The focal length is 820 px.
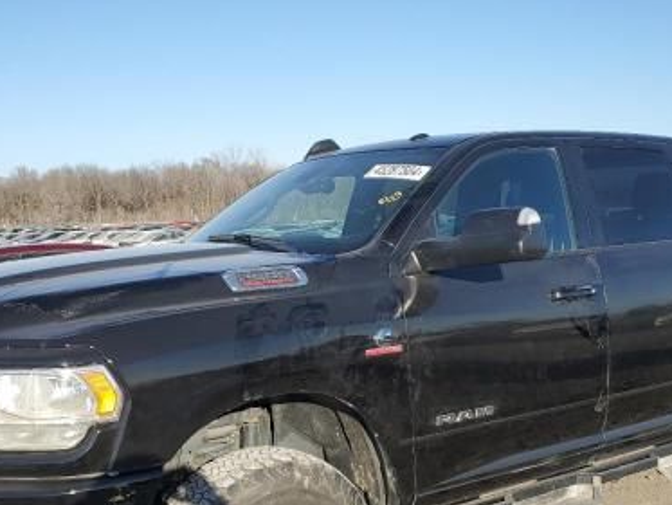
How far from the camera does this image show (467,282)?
3251mm

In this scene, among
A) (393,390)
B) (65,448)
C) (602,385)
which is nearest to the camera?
(65,448)

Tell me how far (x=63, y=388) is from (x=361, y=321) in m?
1.05

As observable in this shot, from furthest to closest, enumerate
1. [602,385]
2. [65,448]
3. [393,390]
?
[602,385] > [393,390] > [65,448]

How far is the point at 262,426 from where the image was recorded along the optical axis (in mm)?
3175

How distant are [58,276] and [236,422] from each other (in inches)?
33.2

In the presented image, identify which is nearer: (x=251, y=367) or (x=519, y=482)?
(x=251, y=367)

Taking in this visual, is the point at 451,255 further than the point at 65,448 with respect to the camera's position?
Yes

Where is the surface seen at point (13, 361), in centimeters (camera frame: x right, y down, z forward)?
(-97, 33, 249)

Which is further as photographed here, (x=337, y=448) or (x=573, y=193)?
(x=573, y=193)

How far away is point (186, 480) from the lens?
272cm

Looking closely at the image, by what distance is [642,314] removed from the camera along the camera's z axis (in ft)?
12.3

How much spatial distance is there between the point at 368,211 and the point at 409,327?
683 millimetres

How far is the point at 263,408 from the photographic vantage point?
2.99 meters

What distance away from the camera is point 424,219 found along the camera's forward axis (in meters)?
3.34

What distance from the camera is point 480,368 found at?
3.21m

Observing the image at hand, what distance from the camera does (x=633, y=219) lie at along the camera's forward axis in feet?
13.4

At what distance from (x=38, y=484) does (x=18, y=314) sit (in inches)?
21.1

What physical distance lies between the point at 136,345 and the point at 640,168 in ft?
9.61

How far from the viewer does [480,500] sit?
337 cm

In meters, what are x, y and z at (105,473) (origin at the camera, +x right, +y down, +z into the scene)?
(-0.71, 0.68, 2.50)

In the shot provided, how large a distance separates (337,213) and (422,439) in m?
1.14

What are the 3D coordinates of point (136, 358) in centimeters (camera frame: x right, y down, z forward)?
(-62, 33, 255)
